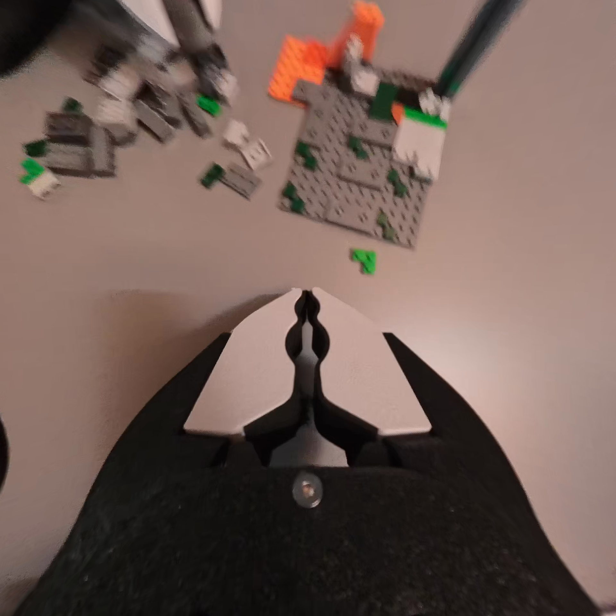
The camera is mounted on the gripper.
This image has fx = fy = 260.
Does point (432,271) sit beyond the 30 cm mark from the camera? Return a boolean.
false

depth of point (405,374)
Around 7.9 cm.

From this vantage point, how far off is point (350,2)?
Its depth is about 20.1 cm.

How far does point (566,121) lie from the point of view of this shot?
That's 19.5 cm.

